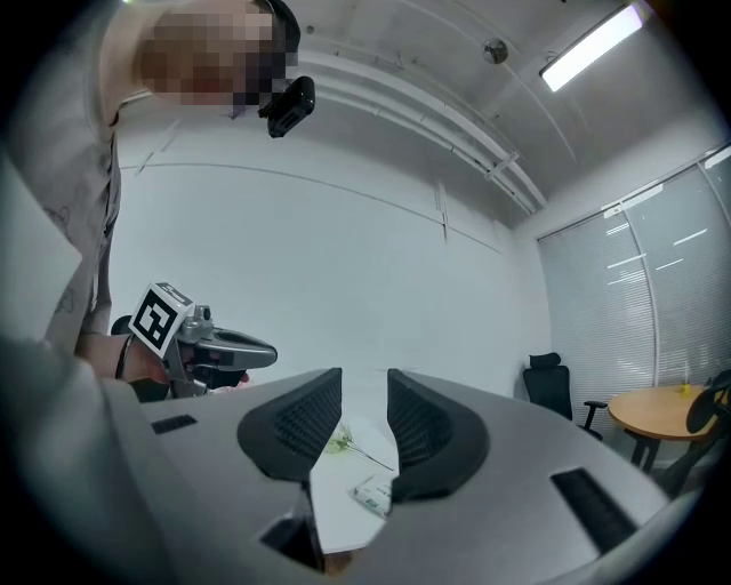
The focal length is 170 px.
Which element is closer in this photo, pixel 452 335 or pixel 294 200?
pixel 294 200

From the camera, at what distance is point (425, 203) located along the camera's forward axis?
1246 millimetres

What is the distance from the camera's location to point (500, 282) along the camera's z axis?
1388 mm

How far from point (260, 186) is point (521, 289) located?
98.56 inches

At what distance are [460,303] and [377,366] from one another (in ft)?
2.445

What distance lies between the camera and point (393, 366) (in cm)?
86.1

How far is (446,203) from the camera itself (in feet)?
4.441

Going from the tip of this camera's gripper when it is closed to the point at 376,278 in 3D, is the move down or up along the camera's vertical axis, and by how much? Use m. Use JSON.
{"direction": "up", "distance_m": 0.114}

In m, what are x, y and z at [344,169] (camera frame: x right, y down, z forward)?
(-0.155, -0.815, 1.032)

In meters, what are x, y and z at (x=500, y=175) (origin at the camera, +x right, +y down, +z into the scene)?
(1.240, -1.058, 1.184)

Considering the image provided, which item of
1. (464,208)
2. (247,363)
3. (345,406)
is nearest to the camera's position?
(247,363)

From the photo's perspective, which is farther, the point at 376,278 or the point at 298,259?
the point at 376,278

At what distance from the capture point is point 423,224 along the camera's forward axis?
1185 mm

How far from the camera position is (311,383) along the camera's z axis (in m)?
0.085

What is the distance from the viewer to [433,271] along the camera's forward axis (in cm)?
111.1

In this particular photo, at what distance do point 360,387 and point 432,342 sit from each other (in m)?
0.500

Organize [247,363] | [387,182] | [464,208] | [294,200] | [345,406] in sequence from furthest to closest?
1. [464,208]
2. [387,182]
3. [294,200]
4. [345,406]
5. [247,363]

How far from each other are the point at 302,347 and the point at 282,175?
98.5 cm

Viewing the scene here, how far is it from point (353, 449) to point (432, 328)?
760 mm

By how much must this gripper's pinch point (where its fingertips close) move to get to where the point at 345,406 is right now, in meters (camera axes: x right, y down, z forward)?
(-0.097, 0.508, 0.624)

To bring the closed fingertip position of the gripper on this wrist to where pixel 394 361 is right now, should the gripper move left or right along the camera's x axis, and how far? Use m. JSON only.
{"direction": "right", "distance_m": 0.153}

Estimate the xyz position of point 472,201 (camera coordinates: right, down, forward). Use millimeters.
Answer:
(1123, -938, 1560)

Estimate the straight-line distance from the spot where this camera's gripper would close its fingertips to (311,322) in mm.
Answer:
715

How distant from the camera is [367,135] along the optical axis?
1.228 meters

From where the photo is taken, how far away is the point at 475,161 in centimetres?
112.9

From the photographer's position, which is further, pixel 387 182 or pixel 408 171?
pixel 408 171

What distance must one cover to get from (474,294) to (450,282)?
270 millimetres
